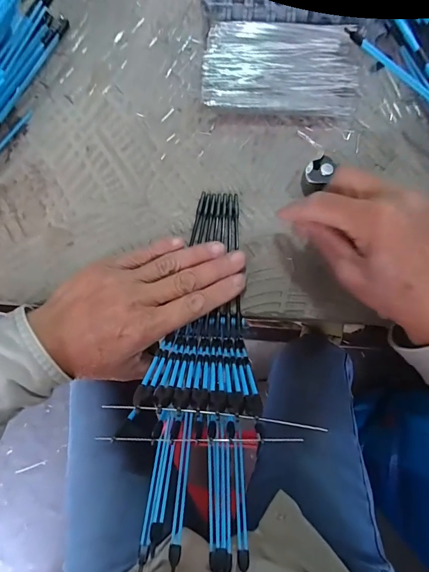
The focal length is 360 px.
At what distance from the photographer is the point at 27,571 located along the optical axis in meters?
0.90

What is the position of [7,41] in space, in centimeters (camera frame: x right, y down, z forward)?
(-16.6, -19.6, 28.8)

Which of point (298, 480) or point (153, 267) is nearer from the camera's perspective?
point (153, 267)

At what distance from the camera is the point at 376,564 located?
1.336 feet

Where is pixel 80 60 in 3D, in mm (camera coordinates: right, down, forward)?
(-121, -204, 325)

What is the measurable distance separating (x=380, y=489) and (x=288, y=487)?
0.52 meters

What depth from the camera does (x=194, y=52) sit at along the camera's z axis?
0.32m

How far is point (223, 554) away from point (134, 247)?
23.4 cm

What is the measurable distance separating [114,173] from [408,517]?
845 millimetres

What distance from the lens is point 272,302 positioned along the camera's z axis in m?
0.28

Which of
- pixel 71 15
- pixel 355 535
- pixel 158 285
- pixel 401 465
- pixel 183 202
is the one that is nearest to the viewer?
pixel 158 285

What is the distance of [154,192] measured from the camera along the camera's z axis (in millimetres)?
296

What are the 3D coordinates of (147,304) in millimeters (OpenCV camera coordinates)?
(-47, 13, 255)

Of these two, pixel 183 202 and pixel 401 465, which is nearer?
pixel 183 202

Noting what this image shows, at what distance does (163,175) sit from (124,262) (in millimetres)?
84

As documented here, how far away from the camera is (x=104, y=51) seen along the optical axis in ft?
1.07

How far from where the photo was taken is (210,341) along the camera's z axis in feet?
0.89

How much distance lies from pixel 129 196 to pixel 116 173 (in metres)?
0.02

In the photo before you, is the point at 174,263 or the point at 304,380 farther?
the point at 304,380

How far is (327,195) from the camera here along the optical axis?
0.718 feet

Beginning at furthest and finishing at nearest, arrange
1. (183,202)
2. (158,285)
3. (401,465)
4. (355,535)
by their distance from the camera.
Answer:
(401,465) > (355,535) > (183,202) > (158,285)

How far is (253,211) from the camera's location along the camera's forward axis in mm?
292

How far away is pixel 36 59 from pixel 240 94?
181mm
